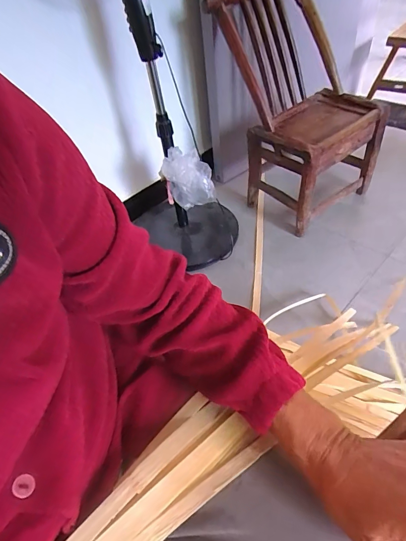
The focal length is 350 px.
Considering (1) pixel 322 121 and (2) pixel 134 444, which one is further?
(1) pixel 322 121

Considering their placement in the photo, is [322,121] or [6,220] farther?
[322,121]

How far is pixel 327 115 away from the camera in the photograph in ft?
3.71

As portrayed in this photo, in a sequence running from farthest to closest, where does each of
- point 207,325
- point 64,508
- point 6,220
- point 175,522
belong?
point 207,325 > point 175,522 > point 64,508 > point 6,220

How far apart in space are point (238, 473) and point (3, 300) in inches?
9.69

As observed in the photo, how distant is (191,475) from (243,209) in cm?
106.5

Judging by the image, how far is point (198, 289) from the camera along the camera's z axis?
0.36 metres

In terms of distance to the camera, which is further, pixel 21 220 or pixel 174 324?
pixel 174 324

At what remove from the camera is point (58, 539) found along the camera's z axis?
271 millimetres

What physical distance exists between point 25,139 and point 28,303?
102mm

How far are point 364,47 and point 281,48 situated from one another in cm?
86.1

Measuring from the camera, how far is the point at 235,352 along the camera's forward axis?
32.8 centimetres

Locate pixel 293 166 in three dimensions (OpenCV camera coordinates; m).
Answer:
(0.278, -0.323, 1.075)

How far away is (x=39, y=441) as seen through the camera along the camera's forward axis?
10.60 inches

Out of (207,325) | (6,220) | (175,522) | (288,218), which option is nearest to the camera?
(6,220)

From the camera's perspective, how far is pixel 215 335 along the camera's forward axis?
0.34 metres

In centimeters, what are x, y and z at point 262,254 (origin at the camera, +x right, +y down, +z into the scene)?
(20.0, -5.4, 116.2)

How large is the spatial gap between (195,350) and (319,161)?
2.834 feet

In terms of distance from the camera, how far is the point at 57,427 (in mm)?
279

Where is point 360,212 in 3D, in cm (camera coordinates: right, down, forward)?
(56.4, -20.7, 124.9)

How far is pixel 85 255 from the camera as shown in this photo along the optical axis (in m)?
0.28

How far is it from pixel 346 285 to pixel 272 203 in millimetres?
403

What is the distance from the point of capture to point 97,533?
0.27 m
